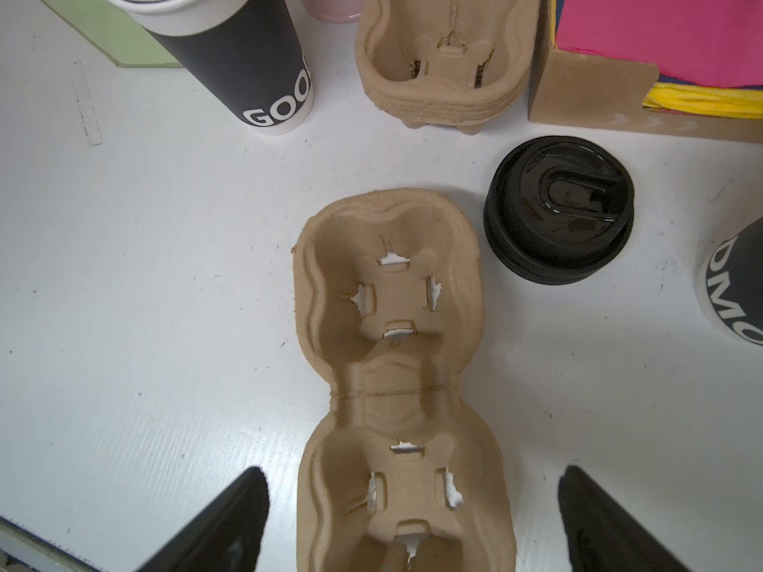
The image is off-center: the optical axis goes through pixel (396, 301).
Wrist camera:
Measured from the camera, what are the coordinates of the brown two-cup carrier along x right, y down, z forward? Please use m.
=> -0.011, -0.003, 0.233
Relative to the point where the closed fingertips meet, find the position of the loose black lid along the camera axes x right, y down, z forward. Give the answer in m.
=> 0.090, -0.099, 0.104
